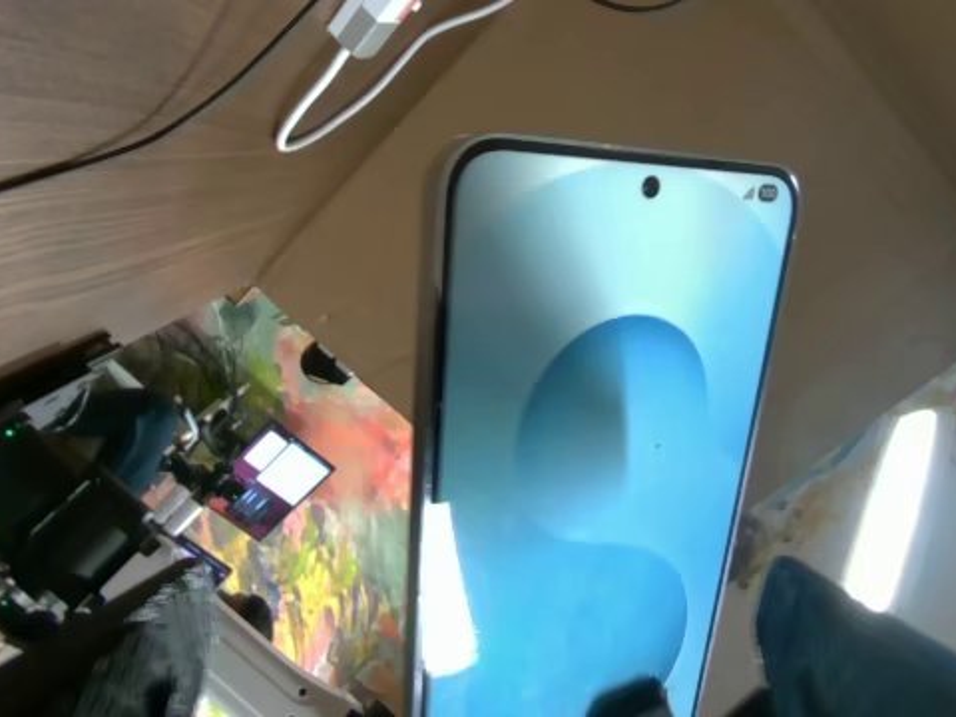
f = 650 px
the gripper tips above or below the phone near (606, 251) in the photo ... below
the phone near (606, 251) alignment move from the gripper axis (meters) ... right 0.019, up 0.043
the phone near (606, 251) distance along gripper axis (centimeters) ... 2.7
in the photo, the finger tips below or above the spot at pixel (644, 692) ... above
